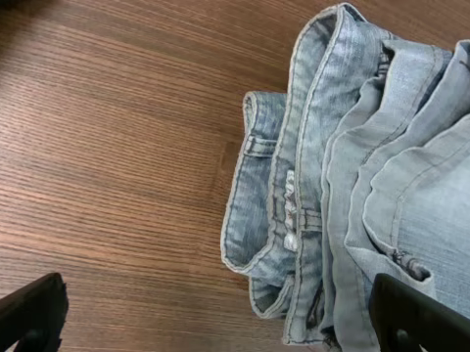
What left-right shift would put the TCP in line with the denim shorts seen at 419,62? Use cm. Use a full sentence.

Lining my fingers up with the denim shorts seen at 419,62 takes a sideways move of 10.9 cm right.

How far do you have to raise or lower the gripper, in its own frame, to point straight at the denim shorts seen at 419,62? Use cm. Use a full sentence.

To bring the jaws onto the denim shorts seen at 419,62 vertically in the wrist view, the gripper should travel 5.3 cm up.

Tool tip moves 6.8 cm along its heading. Still short of the denim shorts seen at 419,62 afterwards?

Yes

